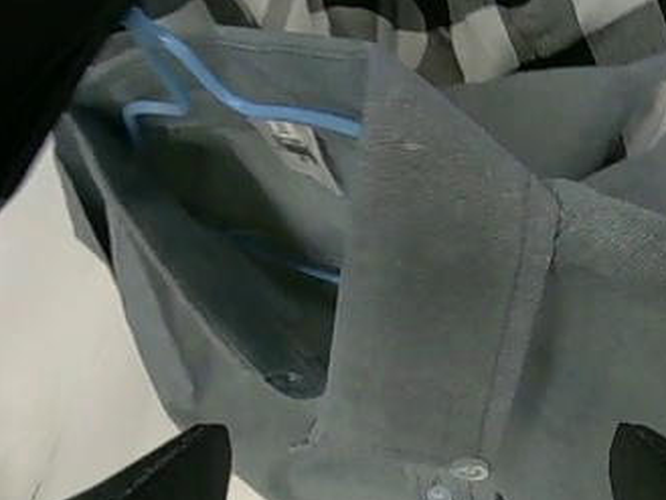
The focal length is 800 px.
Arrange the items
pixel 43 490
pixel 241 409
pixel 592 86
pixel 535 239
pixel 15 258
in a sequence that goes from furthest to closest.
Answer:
pixel 15 258 > pixel 43 490 > pixel 241 409 > pixel 592 86 > pixel 535 239

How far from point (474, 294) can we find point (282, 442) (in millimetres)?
230

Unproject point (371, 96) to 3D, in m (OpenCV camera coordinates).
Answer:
(0.008, -0.030, 0.162)

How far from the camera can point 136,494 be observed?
109 mm

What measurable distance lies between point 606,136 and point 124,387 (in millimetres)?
347

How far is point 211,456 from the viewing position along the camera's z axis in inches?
5.60

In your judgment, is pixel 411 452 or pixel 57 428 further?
pixel 57 428

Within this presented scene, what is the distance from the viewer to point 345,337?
0.614ft

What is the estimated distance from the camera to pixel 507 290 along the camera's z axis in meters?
0.172

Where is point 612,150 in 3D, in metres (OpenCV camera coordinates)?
(0.138, -0.049, 0.386)

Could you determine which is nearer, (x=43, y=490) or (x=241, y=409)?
(x=241, y=409)

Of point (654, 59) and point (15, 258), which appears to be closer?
point (654, 59)

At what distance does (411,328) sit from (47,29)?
0.095 meters

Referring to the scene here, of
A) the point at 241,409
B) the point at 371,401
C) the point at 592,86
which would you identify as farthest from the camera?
the point at 241,409

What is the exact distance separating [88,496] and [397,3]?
428 millimetres

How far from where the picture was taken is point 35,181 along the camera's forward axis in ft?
2.058

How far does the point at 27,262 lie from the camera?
2.003 feet

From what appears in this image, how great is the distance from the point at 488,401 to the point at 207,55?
0.345 ft

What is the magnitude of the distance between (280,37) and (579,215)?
7.6cm

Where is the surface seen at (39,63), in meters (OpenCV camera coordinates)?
(-0.054, -0.034, 0.160)

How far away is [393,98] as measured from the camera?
161 millimetres

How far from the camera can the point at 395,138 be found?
16.3 centimetres

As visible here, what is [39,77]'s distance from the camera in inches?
6.28
